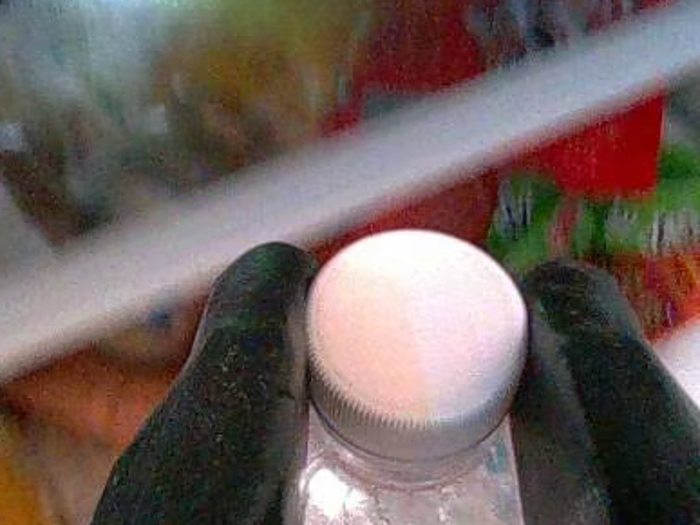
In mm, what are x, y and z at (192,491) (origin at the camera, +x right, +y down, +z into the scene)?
(-13, 19, 60)

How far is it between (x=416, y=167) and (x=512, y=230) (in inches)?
4.34

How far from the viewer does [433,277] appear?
93mm

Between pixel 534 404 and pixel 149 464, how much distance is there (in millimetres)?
43

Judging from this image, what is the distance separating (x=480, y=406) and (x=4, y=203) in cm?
21.9

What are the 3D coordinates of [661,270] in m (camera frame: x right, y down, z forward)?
(0.154, 0.004, 0.363)

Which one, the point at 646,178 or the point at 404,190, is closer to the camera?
the point at 404,190

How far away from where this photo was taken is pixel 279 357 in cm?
7.6

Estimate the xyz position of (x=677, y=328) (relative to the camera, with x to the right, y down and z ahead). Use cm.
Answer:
(16.4, 3.3, 36.7)

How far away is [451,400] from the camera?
0.082 metres

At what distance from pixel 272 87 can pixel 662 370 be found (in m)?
0.274

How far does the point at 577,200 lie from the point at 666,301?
78 millimetres

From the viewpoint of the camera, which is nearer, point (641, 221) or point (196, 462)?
point (196, 462)

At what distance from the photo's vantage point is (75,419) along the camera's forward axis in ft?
1.001

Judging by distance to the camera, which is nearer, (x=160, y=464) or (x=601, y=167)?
(x=160, y=464)

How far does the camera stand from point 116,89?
325 millimetres

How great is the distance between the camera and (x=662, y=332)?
0.364 m

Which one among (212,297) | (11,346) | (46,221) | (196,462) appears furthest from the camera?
(46,221)

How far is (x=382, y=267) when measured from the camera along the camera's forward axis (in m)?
0.094

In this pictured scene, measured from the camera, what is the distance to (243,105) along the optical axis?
0.321 metres

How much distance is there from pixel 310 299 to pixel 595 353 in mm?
35

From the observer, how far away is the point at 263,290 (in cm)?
8.8

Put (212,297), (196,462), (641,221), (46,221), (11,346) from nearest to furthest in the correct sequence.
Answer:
(196,462), (212,297), (11,346), (46,221), (641,221)
